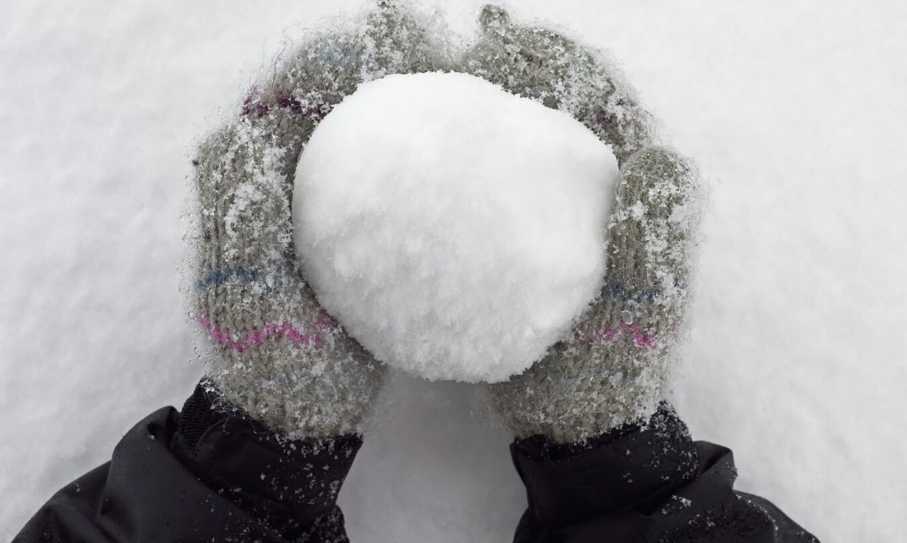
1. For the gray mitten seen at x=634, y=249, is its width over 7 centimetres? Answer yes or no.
Yes.
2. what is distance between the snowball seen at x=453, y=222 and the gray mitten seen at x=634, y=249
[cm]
About 9.1 centimetres.
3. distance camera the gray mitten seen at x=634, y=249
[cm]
About 51.6 centimetres.
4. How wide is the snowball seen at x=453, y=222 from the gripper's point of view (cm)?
About 15.2 centimetres.
